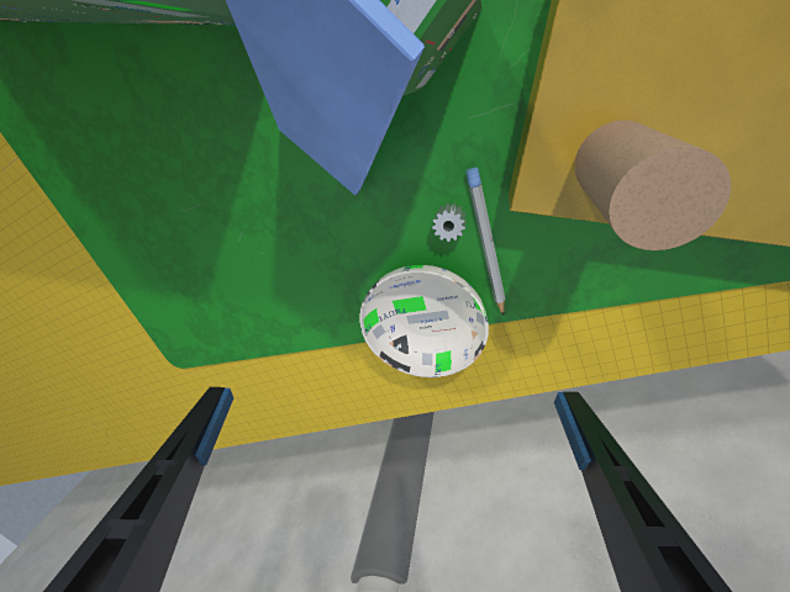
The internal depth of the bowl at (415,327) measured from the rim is 26 millimetres.
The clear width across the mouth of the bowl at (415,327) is 87 millimetres.
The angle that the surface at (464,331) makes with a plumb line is 54°.
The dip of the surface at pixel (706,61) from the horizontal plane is 0°.
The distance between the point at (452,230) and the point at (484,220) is 21 millimetres.
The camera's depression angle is 57°.
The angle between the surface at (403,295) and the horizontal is 1°.
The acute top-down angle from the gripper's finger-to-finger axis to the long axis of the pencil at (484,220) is 71°.
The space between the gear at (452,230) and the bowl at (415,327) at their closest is 19 millimetres.
